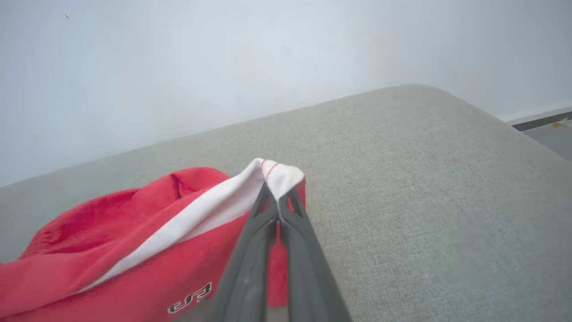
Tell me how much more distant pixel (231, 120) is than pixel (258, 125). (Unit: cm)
18.7
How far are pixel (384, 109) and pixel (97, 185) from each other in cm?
47.6
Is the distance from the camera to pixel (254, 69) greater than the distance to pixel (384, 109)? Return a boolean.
True
